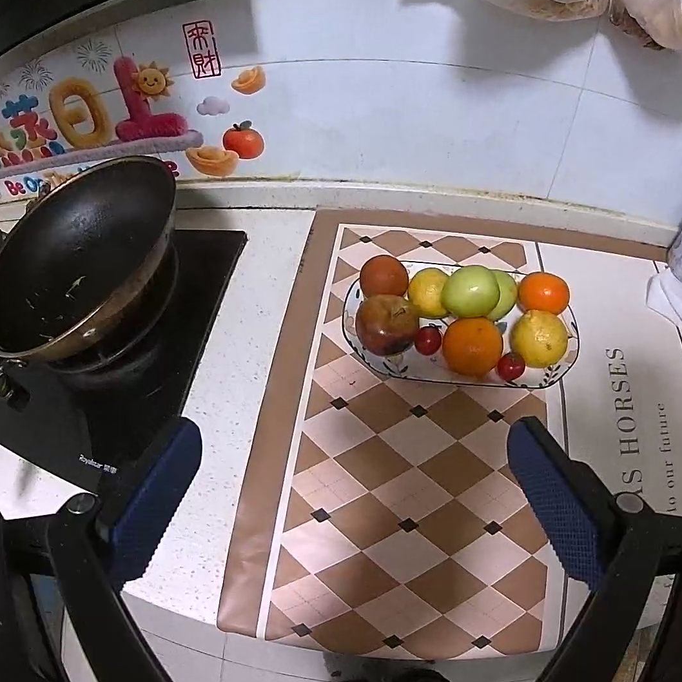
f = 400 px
Of the two ends of the x-interval covering the dark reddish-brown fruit at (387,320) and the black wok, which, right or left, is set by the black wok?
Left
After rotating the image 360 degrees, is the dark reddish-brown fruit at (387,320) on the left or right of the black wok?
Right
